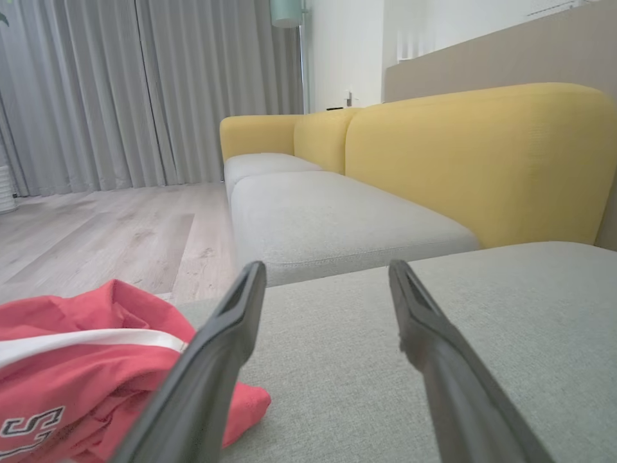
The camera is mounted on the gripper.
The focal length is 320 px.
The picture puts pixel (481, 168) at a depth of 77.6 cm.
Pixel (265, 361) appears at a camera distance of 28.9 cm.
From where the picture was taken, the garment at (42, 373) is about 16.2 cm away.
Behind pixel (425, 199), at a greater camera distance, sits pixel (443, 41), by 65.7 cm.
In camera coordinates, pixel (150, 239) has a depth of 178.0 cm.
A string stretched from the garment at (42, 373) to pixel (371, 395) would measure 21.4 cm.
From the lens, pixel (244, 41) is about 325.2 cm away.
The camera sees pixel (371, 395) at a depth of 24.2 cm.
